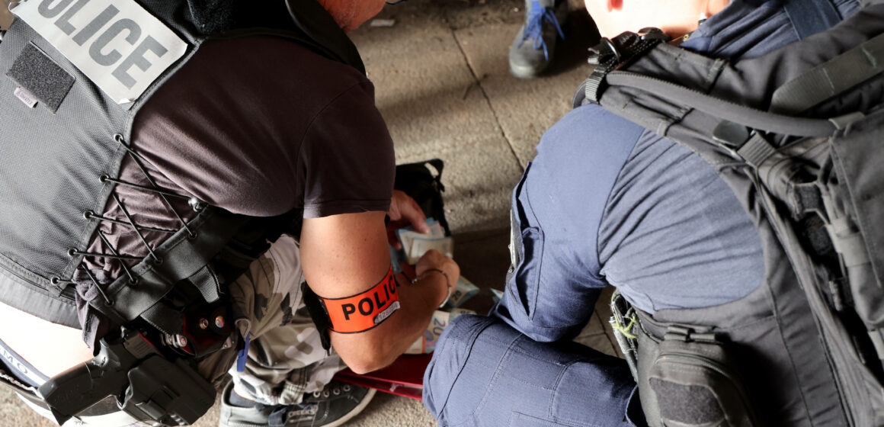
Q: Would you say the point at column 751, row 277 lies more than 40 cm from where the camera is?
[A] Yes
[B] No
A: A
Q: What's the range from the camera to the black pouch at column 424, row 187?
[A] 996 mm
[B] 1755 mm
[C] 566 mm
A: B
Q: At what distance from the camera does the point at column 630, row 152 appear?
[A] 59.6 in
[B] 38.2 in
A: B
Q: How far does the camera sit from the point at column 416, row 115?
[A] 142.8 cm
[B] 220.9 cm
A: B
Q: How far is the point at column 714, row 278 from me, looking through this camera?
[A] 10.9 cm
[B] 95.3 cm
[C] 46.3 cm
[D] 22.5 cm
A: B
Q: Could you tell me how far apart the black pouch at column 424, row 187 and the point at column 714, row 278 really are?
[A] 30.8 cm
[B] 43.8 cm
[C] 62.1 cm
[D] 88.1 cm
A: D
